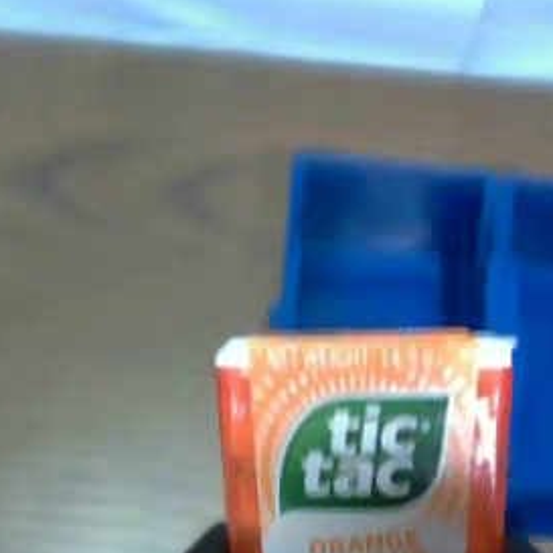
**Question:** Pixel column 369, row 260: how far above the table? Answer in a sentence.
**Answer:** It's 0.0 cm up.

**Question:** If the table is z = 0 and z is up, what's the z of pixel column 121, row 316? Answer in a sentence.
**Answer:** Its height is 0.0 cm.

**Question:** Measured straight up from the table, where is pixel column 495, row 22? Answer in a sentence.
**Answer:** Its height is 6.4 cm.

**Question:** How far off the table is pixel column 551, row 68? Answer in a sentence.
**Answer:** Its height is 3.4 cm.

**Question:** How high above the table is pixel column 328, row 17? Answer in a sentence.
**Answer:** It's 5.3 cm up.

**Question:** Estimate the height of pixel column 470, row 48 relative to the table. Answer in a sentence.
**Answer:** It's 4.4 cm up.

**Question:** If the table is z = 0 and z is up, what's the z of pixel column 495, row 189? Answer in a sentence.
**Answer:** It's 7.9 cm up.

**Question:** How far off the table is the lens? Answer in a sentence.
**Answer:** It's 34.9 cm up.

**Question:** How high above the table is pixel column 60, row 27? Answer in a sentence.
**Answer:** It's 1.7 cm up.

